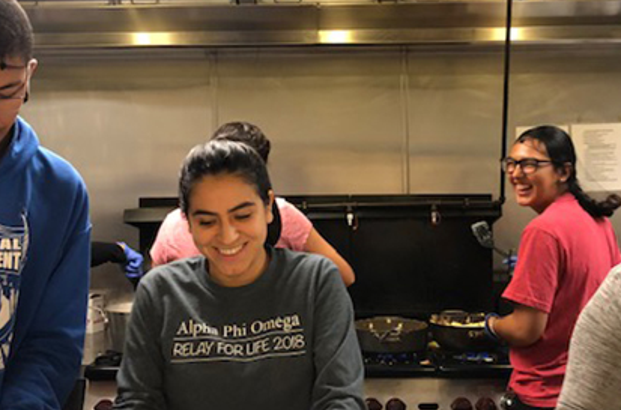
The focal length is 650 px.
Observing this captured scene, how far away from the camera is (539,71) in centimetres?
286

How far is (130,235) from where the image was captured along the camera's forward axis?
2.91 m

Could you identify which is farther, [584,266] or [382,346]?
[382,346]

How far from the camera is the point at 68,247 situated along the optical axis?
124 centimetres

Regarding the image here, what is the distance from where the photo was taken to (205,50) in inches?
114

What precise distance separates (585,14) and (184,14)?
5.49 feet

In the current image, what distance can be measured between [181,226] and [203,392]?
0.83 meters

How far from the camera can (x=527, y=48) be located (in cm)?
285

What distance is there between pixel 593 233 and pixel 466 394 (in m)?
0.69

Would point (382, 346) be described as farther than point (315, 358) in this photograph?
Yes

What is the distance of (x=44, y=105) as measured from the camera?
2975mm

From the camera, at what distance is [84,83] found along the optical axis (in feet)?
9.72

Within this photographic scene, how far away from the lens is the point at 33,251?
47.1 inches

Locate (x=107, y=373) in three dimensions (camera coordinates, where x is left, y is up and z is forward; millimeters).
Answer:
(684, -569, 2202)

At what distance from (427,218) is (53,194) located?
69.4 inches

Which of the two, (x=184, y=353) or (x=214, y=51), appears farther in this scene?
(x=214, y=51)

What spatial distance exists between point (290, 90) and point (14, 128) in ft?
5.91

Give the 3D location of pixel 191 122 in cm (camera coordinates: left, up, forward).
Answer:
(52, 36, 293)

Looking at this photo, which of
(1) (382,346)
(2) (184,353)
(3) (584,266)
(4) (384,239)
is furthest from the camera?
(4) (384,239)

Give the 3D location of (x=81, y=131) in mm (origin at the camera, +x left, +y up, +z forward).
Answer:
(1017, 326, 2964)

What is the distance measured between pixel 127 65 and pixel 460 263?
1698 mm

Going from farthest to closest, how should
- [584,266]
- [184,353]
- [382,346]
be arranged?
[382,346], [584,266], [184,353]

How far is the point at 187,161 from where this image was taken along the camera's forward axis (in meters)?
1.20
